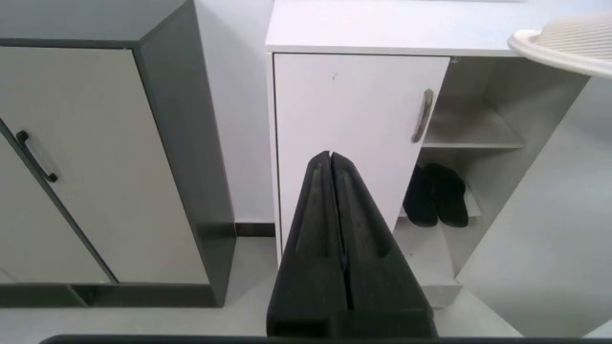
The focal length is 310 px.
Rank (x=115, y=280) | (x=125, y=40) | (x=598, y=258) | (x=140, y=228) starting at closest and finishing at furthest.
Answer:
1. (x=125, y=40)
2. (x=598, y=258)
3. (x=140, y=228)
4. (x=115, y=280)

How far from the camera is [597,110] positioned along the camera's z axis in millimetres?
524

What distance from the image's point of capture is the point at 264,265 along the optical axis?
115.9 centimetres

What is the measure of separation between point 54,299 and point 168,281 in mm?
433

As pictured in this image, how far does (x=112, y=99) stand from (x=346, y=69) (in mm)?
385

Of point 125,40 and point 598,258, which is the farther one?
point 598,258

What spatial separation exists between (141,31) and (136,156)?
226mm

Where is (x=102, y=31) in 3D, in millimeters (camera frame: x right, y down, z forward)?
(-311, -228, 492)

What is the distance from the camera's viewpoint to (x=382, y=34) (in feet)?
1.660

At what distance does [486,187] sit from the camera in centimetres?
81.6

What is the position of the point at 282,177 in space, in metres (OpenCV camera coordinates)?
(-0.041, 0.001, 0.638)

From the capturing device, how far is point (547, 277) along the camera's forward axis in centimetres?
70.5

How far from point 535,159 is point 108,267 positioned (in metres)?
1.070

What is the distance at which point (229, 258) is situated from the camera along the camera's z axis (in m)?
1.124

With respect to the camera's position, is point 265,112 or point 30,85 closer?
point 30,85

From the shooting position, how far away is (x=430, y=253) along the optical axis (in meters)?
1.021

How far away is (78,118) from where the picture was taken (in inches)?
21.57

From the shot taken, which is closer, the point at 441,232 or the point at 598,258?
the point at 598,258

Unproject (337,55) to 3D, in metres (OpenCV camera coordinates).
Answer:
(0.051, -0.181, 0.472)

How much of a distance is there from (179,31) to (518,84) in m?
0.728

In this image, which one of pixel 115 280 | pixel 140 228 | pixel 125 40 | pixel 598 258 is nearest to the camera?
pixel 125 40

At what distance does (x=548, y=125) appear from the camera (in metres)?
0.604

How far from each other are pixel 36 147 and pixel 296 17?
54.2 cm
